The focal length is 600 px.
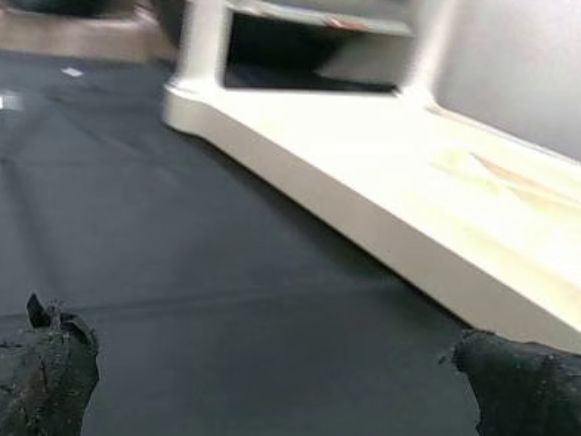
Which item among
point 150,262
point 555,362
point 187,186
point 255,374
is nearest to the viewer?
point 555,362

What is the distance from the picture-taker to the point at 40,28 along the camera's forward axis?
0.923 metres

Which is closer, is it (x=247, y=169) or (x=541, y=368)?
(x=541, y=368)

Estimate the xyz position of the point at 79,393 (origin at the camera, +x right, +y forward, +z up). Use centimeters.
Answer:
(-3.3, 9.0, -2.7)

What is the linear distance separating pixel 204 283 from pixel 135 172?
0.490 feet

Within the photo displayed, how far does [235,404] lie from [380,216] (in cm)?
19.8

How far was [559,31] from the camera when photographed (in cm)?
76.0

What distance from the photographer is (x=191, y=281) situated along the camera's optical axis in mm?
314

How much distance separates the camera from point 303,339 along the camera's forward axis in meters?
0.292

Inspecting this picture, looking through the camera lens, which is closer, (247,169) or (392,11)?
(247,169)

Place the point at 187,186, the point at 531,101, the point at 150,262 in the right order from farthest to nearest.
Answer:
the point at 531,101 > the point at 187,186 > the point at 150,262

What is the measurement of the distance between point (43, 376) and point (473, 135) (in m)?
0.625

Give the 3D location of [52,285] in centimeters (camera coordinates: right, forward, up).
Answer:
(-11.4, 28.0, -3.2)

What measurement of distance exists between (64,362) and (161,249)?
25.8 cm

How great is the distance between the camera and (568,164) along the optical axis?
0.582 metres

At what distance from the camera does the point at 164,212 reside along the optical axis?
0.383m

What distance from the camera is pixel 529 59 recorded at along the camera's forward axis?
31.04 inches

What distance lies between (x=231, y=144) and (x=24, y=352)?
1.442 ft

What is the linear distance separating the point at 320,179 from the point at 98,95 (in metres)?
0.270

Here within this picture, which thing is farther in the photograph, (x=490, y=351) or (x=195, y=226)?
(x=195, y=226)

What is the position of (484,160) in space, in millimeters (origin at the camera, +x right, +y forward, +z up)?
(179, 583, 53)

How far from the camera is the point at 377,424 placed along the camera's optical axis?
0.806 feet

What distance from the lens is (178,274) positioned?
317mm
